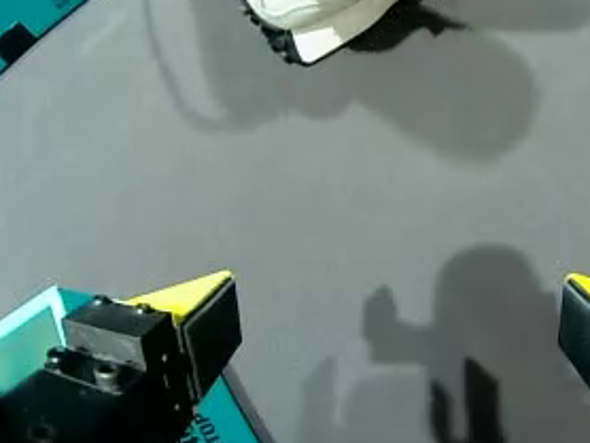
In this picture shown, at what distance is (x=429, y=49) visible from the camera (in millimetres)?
327

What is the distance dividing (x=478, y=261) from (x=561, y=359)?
0.091m

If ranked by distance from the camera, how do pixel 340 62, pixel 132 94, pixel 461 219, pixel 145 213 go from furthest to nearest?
1. pixel 132 94
2. pixel 145 213
3. pixel 340 62
4. pixel 461 219

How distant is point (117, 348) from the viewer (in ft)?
0.270

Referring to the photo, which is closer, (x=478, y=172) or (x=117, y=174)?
(x=478, y=172)

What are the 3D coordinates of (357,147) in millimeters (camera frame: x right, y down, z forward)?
(46, -55, 329)

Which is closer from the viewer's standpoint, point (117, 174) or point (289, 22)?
point (289, 22)

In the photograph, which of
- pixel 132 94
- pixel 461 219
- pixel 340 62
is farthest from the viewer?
pixel 132 94

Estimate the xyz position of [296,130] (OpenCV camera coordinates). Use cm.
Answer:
(0.0, -7.1, 34.8)

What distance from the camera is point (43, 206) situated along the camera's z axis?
0.422m

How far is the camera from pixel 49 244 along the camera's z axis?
40.8cm

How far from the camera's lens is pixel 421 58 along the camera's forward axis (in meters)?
0.327

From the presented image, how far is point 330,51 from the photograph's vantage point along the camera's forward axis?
350 mm

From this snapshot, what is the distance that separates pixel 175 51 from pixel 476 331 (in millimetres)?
358

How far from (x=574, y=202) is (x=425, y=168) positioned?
0.111 meters

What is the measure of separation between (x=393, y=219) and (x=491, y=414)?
15.4cm

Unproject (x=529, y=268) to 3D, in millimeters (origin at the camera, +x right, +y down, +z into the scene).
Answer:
(154, 37, 273)

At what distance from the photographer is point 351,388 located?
0.297 m

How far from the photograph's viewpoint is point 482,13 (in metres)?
0.318

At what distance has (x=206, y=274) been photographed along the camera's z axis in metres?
0.346

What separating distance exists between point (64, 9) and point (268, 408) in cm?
49.6

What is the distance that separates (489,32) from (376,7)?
96 millimetres

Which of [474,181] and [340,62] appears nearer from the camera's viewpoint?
[474,181]
